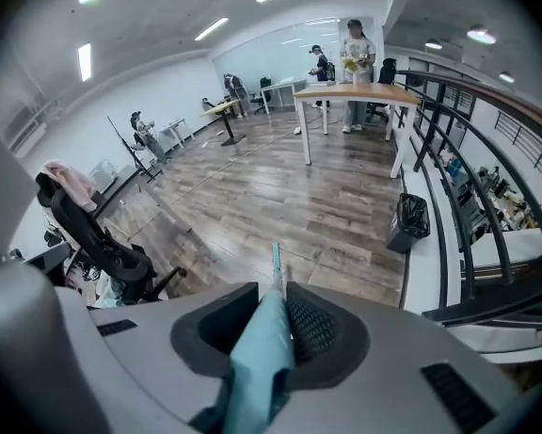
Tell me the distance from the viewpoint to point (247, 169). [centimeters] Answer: Around 178.3 cm.
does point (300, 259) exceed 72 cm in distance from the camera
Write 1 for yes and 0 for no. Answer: 1
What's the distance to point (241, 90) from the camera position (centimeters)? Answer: Roughly 360.0 cm from the viewpoint.
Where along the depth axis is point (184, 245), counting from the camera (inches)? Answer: Approximately 49.6 in.
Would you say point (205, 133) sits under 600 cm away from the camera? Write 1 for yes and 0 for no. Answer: 1
